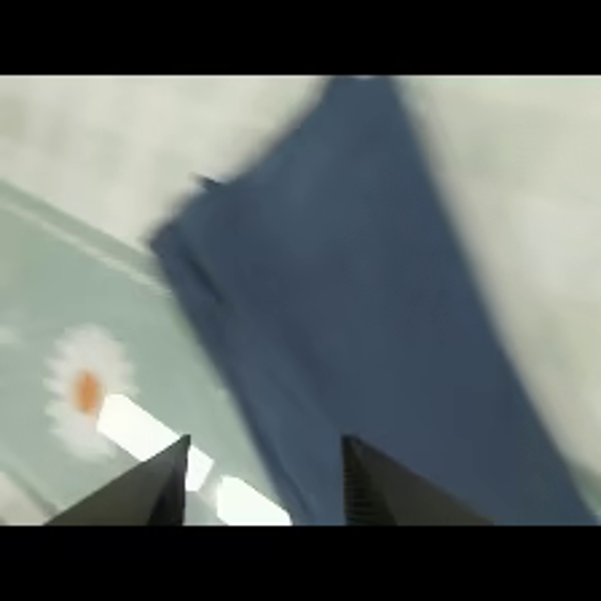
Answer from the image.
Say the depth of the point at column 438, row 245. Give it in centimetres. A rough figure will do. 34 centimetres
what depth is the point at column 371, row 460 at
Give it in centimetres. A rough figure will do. 17 centimetres
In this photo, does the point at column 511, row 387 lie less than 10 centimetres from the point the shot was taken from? No
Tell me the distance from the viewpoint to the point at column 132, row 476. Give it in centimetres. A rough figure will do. 16 centimetres
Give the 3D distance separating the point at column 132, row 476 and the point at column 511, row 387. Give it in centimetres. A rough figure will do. 23 centimetres
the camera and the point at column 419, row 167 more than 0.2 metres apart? Yes
